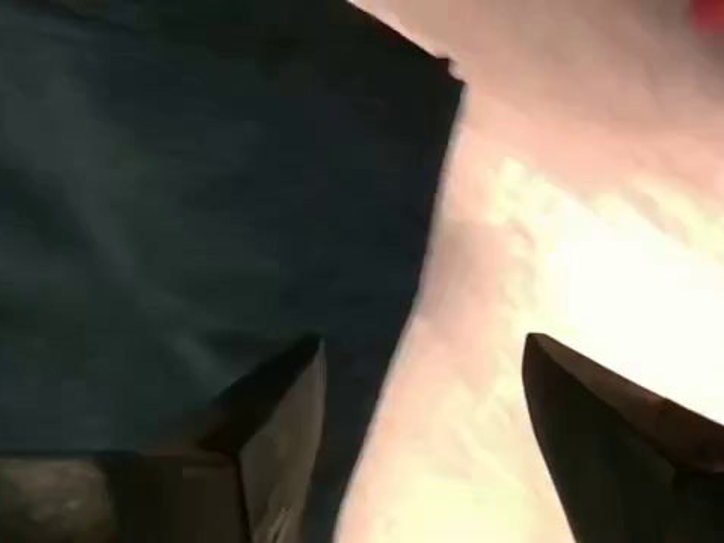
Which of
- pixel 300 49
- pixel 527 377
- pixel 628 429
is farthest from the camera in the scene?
pixel 300 49

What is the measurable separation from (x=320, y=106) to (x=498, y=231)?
8.4 centimetres

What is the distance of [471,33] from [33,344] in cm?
21.5

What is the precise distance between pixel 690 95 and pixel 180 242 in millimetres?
206

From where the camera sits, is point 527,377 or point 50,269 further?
point 50,269

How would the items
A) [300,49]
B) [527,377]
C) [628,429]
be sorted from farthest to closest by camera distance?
1. [300,49]
2. [527,377]
3. [628,429]

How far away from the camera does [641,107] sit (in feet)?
0.591

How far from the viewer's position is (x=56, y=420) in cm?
20.3

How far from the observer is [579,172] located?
0.185 meters

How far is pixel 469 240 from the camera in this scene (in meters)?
0.192

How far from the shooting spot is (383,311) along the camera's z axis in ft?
0.641

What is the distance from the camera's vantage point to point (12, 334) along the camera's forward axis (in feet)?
0.673

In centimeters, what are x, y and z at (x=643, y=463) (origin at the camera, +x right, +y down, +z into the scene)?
(3.7, 2.6, 6.3)

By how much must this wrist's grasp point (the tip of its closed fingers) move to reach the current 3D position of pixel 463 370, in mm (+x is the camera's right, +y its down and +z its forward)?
(27, 22, 90)

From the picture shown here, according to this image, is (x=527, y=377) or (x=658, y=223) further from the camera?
(x=658, y=223)

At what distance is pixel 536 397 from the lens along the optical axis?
0.097m

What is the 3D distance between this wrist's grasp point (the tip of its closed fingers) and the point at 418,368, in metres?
0.093

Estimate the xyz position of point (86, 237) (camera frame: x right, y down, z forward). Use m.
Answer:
(-0.111, -0.014, 0.200)

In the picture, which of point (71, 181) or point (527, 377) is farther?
point (71, 181)

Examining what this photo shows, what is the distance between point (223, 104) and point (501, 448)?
179 millimetres

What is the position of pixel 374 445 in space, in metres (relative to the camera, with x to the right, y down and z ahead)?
(0.006, 0.073, 0.205)

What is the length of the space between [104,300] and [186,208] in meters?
0.051

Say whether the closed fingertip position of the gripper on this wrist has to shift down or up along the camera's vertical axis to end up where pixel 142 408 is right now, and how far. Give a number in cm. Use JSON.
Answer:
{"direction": "down", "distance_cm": 3.7}

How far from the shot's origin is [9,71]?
7.63 inches

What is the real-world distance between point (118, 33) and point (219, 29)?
0.040 metres

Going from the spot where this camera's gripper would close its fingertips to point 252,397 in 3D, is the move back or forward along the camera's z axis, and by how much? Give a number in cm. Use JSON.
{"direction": "back", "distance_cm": 3.5}

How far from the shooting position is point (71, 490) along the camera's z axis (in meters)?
0.036
